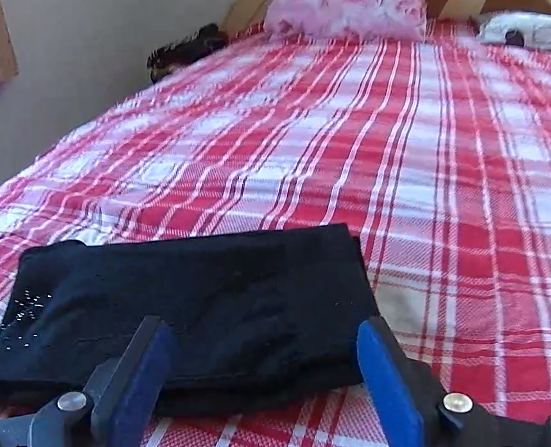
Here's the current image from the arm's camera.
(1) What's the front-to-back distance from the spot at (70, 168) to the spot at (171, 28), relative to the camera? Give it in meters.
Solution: ~1.306 metres
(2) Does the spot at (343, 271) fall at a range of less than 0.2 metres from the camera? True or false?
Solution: False
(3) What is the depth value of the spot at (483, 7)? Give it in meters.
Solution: ~1.318 metres
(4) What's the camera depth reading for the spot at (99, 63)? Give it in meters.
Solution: ~1.632 metres
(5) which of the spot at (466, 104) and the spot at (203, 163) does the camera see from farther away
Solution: The spot at (466, 104)
